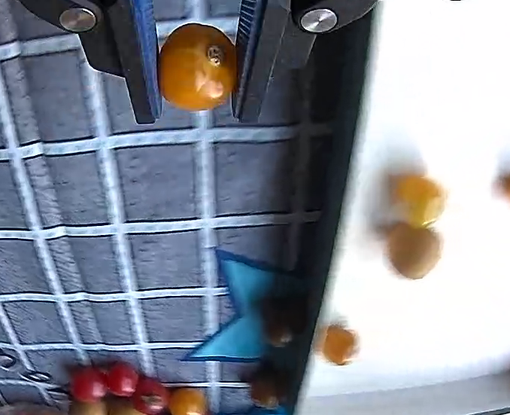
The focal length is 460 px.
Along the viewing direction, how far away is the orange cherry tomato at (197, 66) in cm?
Approx. 10.3 centimeters

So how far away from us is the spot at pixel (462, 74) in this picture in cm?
Approx. 16.6 centimeters

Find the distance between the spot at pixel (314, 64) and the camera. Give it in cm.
Approx. 16.2 centimeters

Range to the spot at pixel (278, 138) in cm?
Approx. 17.8 centimeters

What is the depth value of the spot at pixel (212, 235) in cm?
Approx. 20.4 centimeters

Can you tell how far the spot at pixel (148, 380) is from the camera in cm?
Approx. 25.9 centimeters

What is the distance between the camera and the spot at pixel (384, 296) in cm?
Approx. 23.4 centimeters

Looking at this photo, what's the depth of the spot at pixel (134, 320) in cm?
Approx. 23.2 centimeters

